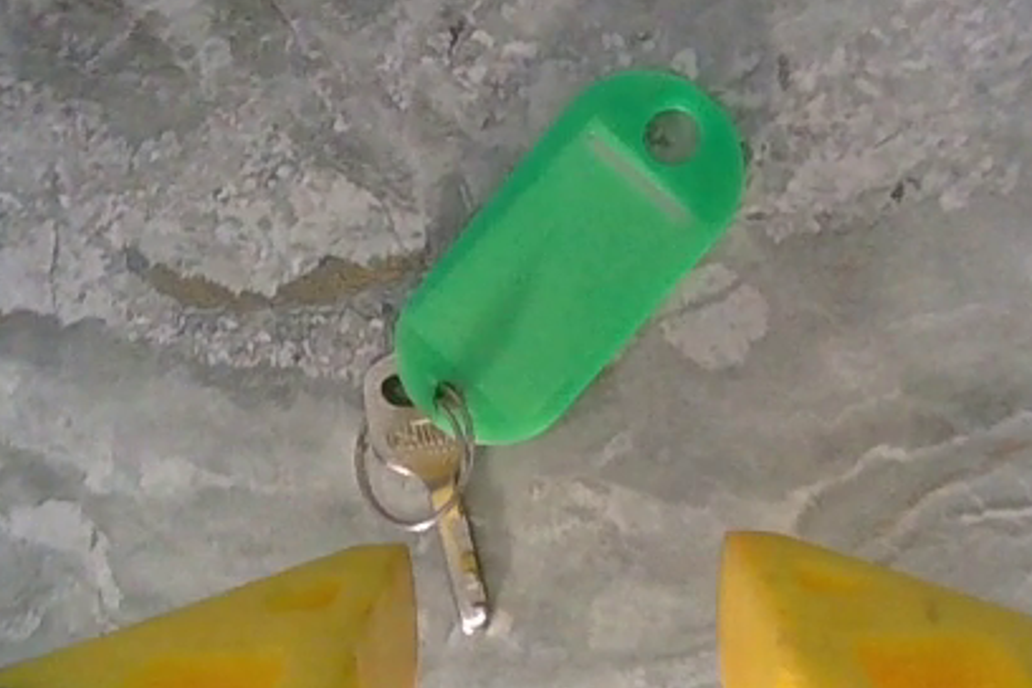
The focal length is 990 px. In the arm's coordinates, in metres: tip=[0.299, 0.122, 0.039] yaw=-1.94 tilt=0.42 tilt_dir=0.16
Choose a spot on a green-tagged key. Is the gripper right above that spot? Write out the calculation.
Green-tagged key: pixel (567, 256)
Spot straight below the gripper: (611, 497)
Error right in the picture ≈ -0.004 m
Error up in the picture ≈ 0.030 m
Picture right, in the arm's axes = (cos(yaw), sin(yaw)) = (cos(-1.94), sin(-1.94)) = (-0.361, -0.933)
Picture up, in the arm's axes = (-sin(yaw), cos(yaw)) = (0.933, -0.361)
Move = error right · picture right + error up · picture up = -0.004 · (-0.361, -0.933) + 0.030 · (0.933, -0.361) = (0.029, -0.007) m
Goal = tip + move = (0.299, 0.122) + (0.029, -0.007) = (0.328, 0.115) m
Distance to move = √(0.029² + (-0.007)²) = 0.030 m
Lined up (within 0.02 m)? 0.030 ≥ 0.02, so no
